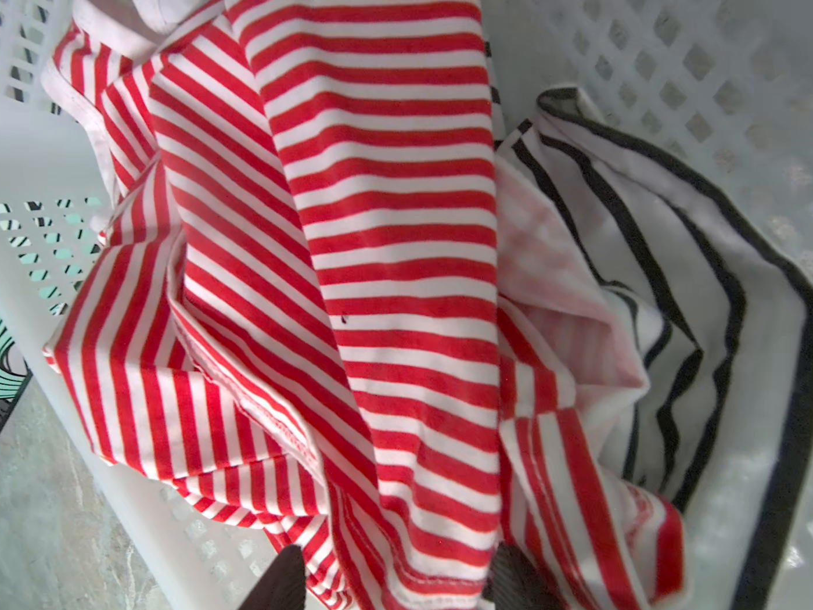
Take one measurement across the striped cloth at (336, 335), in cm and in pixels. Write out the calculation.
True span ≈ 17.6 cm
Edges: (74, 396), (592, 276)
Span in the image = √((592 − 74)² + (396 − 276)²) = 532 px
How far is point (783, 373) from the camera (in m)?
0.095
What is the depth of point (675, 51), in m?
0.093
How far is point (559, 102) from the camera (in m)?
0.129
